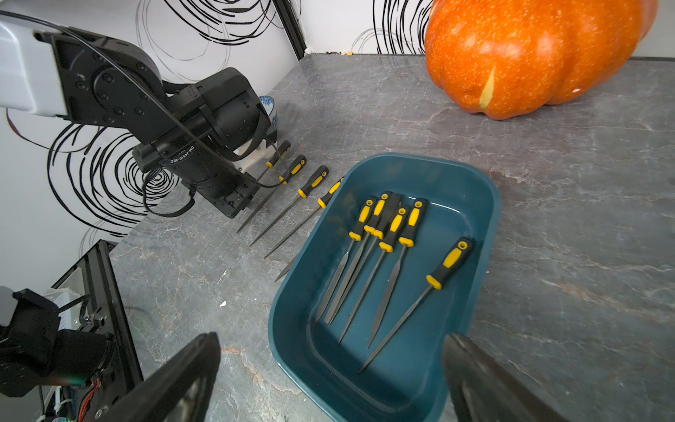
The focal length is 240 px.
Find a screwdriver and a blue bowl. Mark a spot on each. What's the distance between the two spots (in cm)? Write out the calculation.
Screwdriver: pixel (455, 257), depth ≈ 24.5 cm
Blue bowl: pixel (399, 390), depth ≈ 21.8 cm
Offset across the image ≈ 12.8 cm
Depth offset = 24.5 - 21.8 = 2.7 cm
Straight-line distance = √(offset across the image² + depth offset²) = √(12.8² + 2.7²) = 13.1 cm
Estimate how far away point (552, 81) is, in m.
0.253
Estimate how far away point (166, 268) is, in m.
0.431
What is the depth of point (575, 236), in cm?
23.5
